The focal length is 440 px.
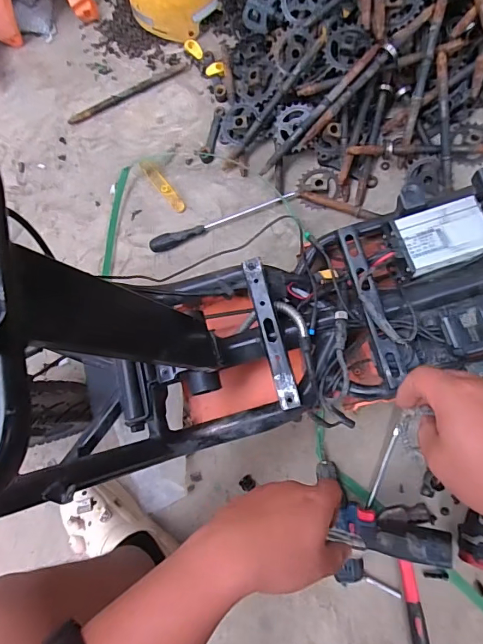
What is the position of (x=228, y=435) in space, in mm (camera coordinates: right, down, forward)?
(-17, 141, 542)

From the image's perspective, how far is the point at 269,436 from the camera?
0.806 m

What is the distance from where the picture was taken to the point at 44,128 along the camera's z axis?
1.091m

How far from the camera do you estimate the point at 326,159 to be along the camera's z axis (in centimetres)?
87.1

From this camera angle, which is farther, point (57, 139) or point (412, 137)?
point (57, 139)

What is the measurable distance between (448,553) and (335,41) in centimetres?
89.0

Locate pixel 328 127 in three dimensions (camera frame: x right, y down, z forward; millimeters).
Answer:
(168, -374, 836)

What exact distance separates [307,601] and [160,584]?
0.591 m

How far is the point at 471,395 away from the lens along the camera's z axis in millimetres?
282

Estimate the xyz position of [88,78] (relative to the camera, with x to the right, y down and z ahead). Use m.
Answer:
(-0.378, -0.601, 1.074)

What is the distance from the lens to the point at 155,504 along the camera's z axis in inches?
32.26

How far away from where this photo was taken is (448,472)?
28.1cm

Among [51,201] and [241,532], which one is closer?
[241,532]

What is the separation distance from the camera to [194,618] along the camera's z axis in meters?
0.270

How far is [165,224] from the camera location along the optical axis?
0.940 meters

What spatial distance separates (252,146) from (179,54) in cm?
32.4

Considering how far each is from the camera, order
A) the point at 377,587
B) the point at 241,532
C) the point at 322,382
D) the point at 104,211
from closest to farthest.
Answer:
1. the point at 241,532
2. the point at 322,382
3. the point at 377,587
4. the point at 104,211

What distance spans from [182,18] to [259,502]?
40.91 inches

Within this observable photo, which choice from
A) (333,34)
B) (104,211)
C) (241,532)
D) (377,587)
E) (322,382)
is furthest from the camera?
(104,211)

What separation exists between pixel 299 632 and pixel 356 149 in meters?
0.872

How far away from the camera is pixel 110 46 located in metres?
1.069

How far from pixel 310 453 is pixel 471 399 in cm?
53.5

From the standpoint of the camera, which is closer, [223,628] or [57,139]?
[223,628]
